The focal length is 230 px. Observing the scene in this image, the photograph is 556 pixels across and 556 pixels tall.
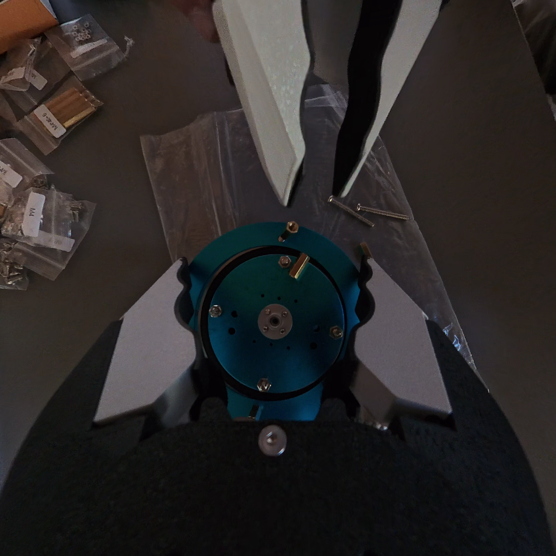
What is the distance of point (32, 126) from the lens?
18.5 cm

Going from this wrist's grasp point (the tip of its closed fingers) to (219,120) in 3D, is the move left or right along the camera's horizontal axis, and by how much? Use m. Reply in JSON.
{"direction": "left", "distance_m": 0.046}

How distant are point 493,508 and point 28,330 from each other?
0.253 meters

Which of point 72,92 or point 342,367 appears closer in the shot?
point 342,367

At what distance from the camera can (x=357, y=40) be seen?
8.3 cm

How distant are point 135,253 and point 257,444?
16.8cm

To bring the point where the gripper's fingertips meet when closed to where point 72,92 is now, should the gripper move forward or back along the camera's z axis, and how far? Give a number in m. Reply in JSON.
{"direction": "forward", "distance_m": 0.031}

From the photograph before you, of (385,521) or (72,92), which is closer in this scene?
(385,521)

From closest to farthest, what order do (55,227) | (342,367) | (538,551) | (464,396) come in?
(538,551)
(464,396)
(342,367)
(55,227)

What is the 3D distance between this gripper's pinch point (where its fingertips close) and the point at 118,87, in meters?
0.193

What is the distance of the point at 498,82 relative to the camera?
17.4cm

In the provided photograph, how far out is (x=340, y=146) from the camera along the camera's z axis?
0.335 feet

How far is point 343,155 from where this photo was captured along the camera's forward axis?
0.101 meters

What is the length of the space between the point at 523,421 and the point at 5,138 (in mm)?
425

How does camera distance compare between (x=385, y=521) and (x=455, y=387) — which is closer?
(x=385, y=521)

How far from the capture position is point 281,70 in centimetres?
6.9

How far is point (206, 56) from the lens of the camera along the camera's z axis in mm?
188

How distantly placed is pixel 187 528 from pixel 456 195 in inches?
8.50

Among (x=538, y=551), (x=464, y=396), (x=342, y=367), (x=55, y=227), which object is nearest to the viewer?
(x=538, y=551)

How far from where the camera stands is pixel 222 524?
0.039 metres

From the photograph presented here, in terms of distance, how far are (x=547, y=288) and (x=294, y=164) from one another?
19.4cm

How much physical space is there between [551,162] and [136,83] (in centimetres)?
31.8

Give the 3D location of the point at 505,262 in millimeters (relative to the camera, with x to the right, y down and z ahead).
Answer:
(156, -11, 160)

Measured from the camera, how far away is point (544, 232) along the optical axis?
6.33 inches

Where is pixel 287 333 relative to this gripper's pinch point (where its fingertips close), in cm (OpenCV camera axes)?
(0.6, 4.7, -1.7)

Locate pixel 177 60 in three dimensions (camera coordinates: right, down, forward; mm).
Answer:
(-81, -175, 189)

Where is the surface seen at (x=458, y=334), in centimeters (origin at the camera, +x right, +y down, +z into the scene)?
(12.0, 3.8, 15.6)
